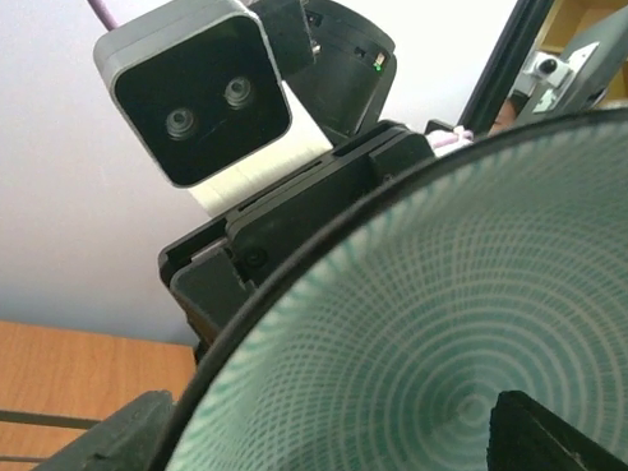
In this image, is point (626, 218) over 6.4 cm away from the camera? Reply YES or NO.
YES.
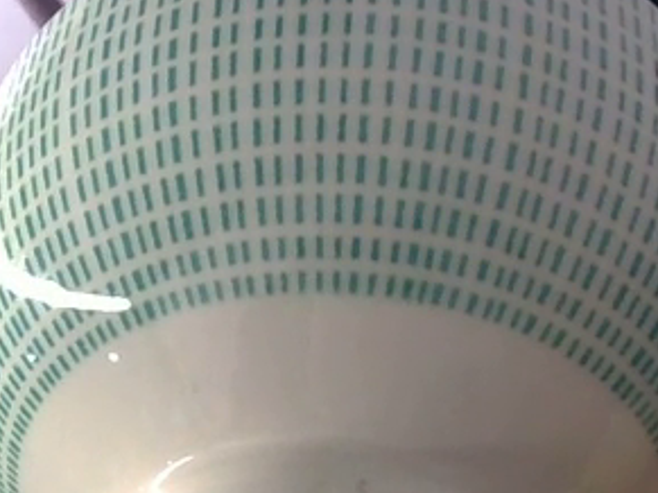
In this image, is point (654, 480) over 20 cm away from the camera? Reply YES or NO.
NO.
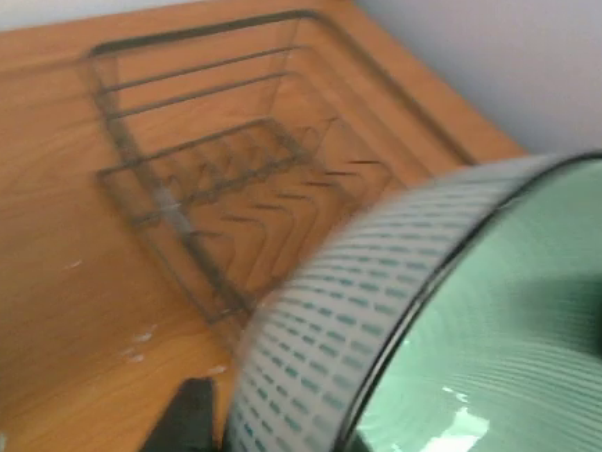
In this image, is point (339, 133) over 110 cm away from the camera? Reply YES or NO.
NO.
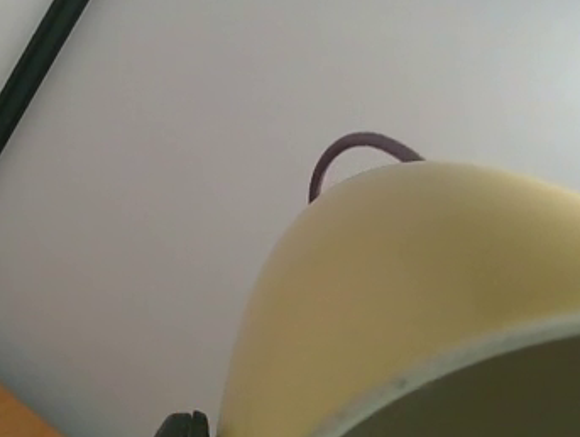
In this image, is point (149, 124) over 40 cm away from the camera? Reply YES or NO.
YES.
